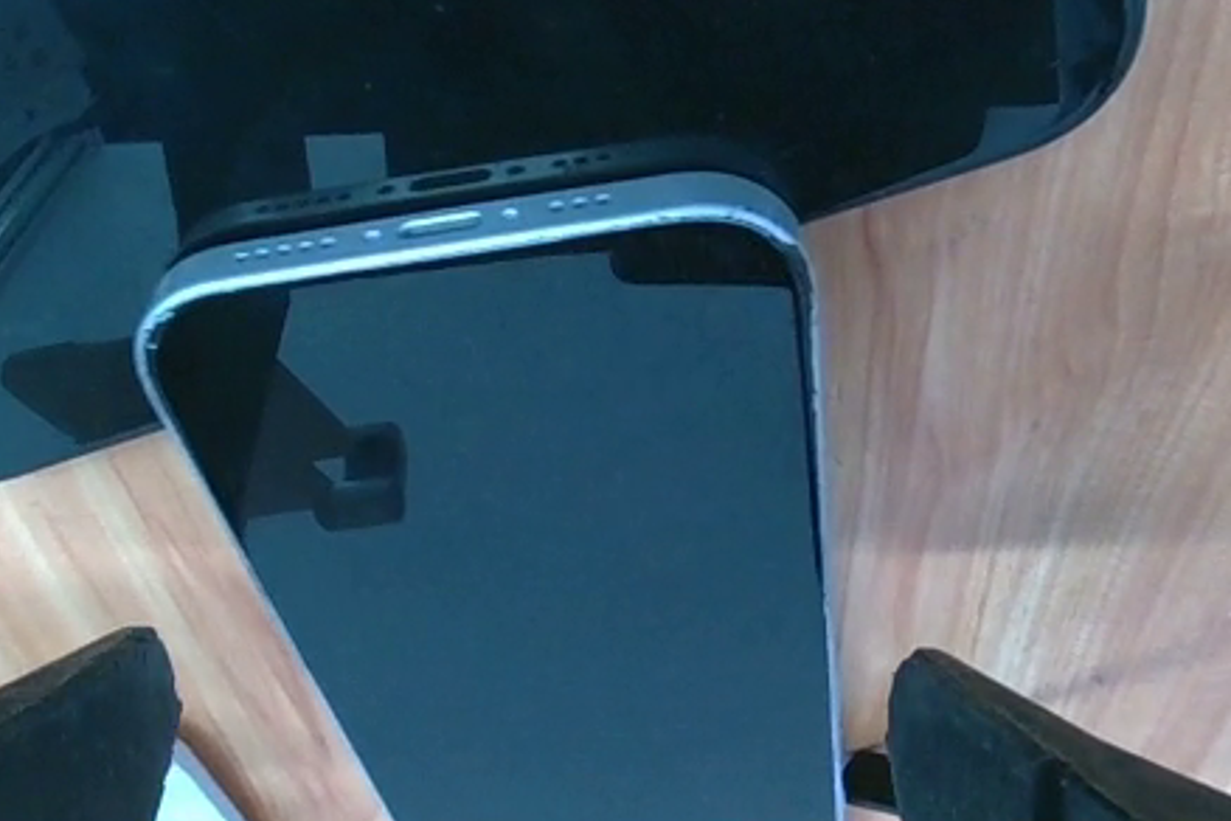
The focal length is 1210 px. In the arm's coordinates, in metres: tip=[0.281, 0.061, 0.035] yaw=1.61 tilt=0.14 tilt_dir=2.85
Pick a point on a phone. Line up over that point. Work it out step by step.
Phone: at (482, 392)
Spot straight below the gripper: (523, 612)
Offset right in the image ≈ -0.003 m
Offset up in the image ≈ 0.035 m
Image right, in the arm's axes = (cos(yaw), sin(yaw)) = (cos(1.61), sin(1.61)) = (-0.039, 0.999)
Image up, in the arm's axes = (-sin(yaw), cos(yaw)) = (-0.999, -0.039)
Move = offset right · image right + offset up · image up = -0.003 · (-0.039, 0.999) + 0.035 · (-0.999, -0.039) = (-0.035, -0.004) m
New position = tip + move = (0.281, 0.061) + (-0.035, -0.004) = (0.246, 0.057) m
Length of the move = √((-0.035)² + (-0.004)²) = 0.035 m
Lined up to begin with (within 0.02 m)? 0.035 ≥ 0.02, so no
